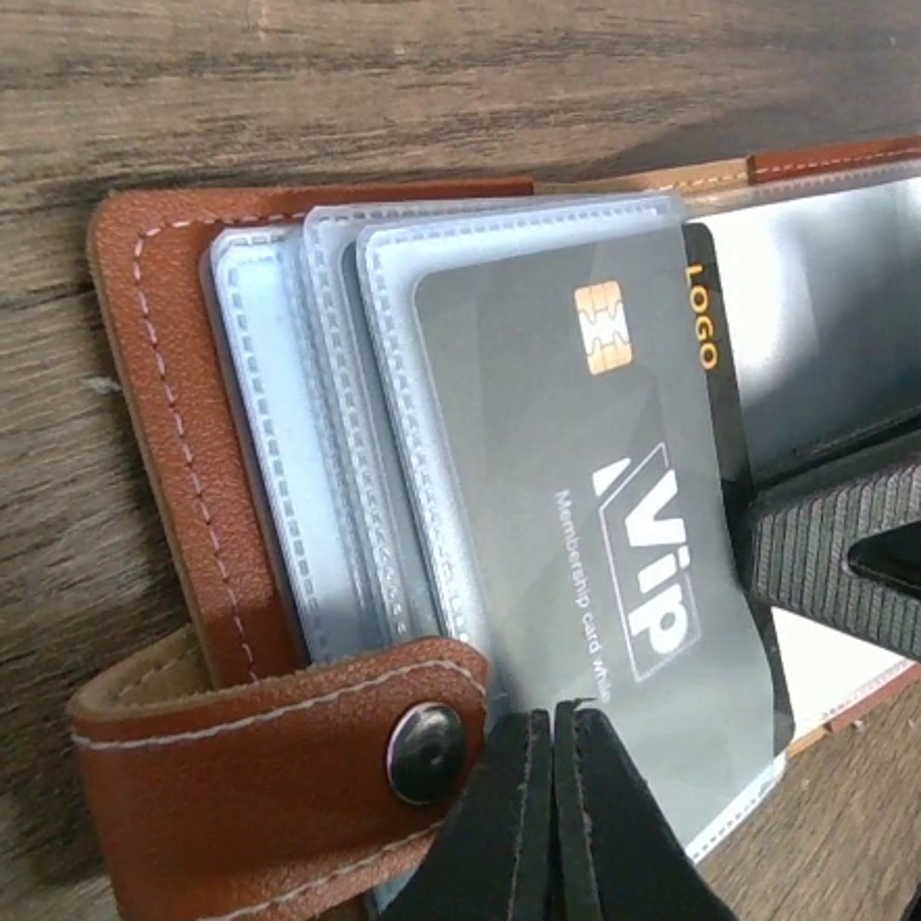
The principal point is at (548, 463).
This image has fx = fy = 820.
Question: Using the camera's axis convention (x right, y down, z forward), give the vector in mm that goes from the gripper's fingertips to the grey credit card.
Answer: 2, -48, 5

